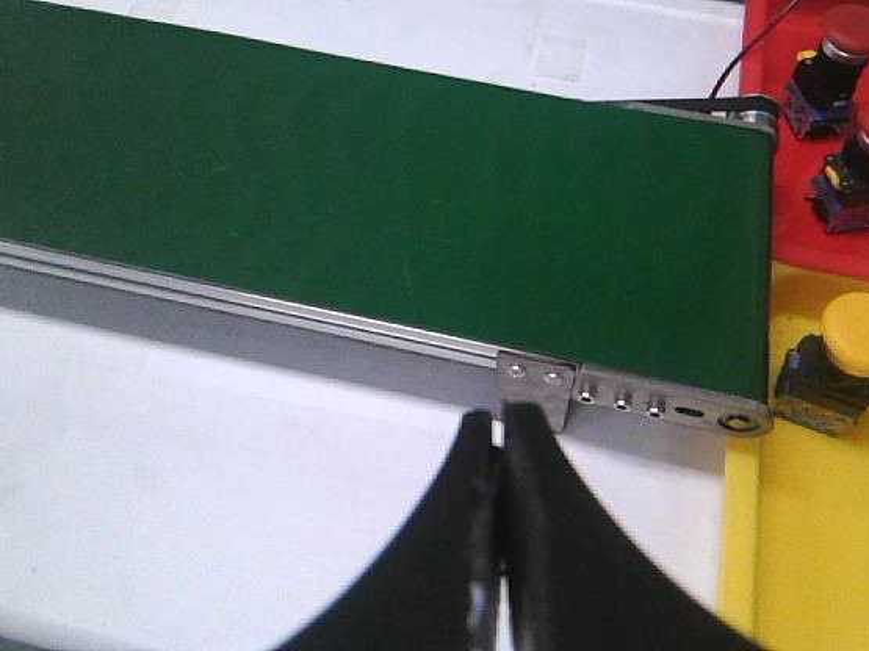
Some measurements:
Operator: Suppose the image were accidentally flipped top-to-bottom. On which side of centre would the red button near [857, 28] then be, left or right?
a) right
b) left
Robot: a
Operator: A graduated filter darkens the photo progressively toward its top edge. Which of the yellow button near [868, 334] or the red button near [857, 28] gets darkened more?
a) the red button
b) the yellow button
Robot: a
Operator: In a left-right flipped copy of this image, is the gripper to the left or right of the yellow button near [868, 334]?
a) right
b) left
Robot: a
